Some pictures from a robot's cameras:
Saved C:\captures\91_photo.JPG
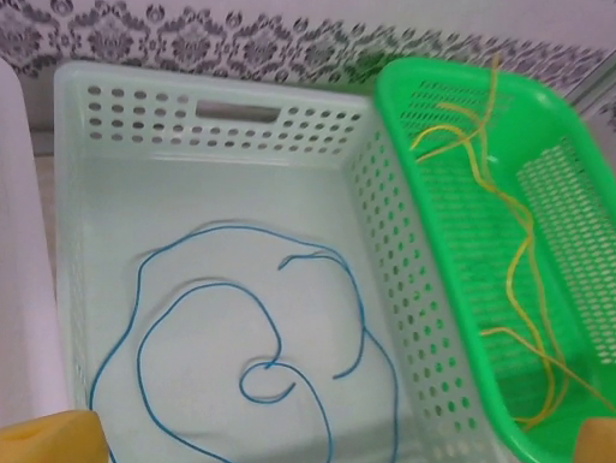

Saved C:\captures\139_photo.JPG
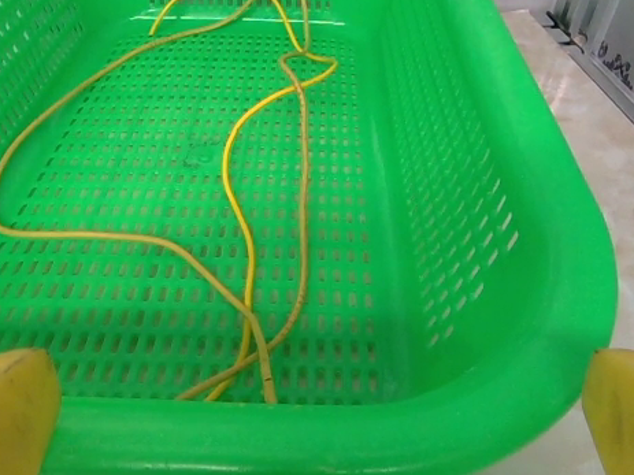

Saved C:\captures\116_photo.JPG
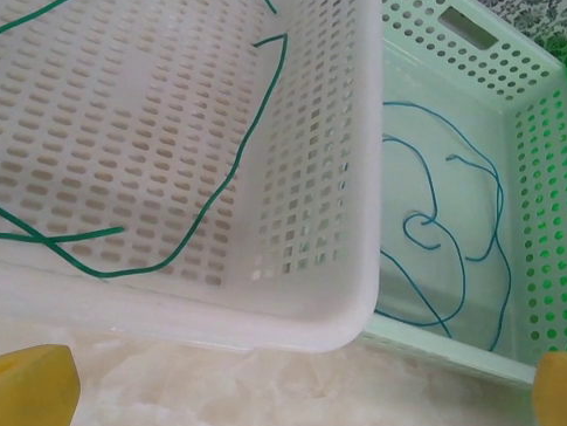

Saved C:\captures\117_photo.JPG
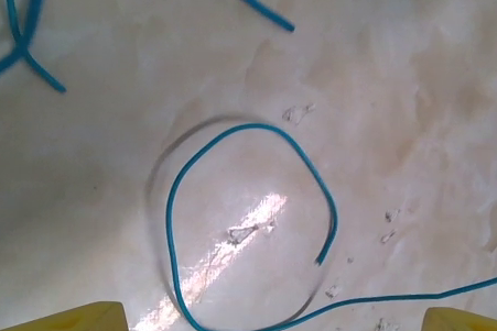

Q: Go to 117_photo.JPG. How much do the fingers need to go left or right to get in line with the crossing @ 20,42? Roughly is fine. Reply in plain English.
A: For the crossing @ 20,42: 3 in to the left.
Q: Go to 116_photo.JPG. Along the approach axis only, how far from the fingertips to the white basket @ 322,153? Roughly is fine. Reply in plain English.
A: Approximately 8 in.
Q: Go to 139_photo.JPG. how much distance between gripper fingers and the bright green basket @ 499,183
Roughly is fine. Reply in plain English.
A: Around 4 in, I'd say.
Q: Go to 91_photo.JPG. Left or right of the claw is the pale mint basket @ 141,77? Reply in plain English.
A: Pretty sure it's left.
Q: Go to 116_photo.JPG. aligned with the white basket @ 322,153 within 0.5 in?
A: Nope
